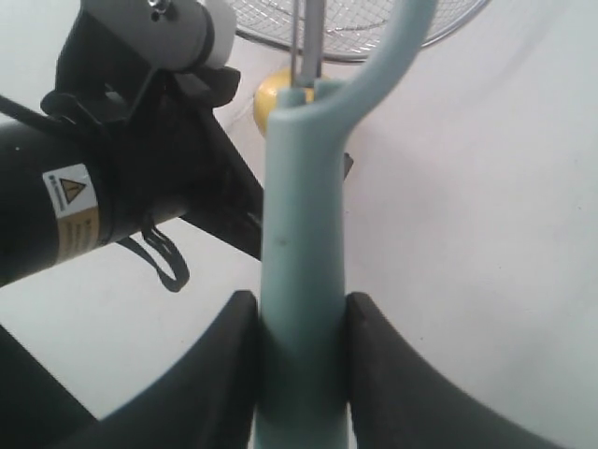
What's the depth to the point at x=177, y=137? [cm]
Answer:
20.1 centimeters
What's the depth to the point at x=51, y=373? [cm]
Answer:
34.6 centimeters
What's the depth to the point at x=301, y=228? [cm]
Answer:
9.9 centimeters
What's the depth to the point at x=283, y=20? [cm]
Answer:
34.2 centimeters
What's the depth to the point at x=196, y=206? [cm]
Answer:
21.8 centimeters
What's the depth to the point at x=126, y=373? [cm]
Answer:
33.8 centimeters
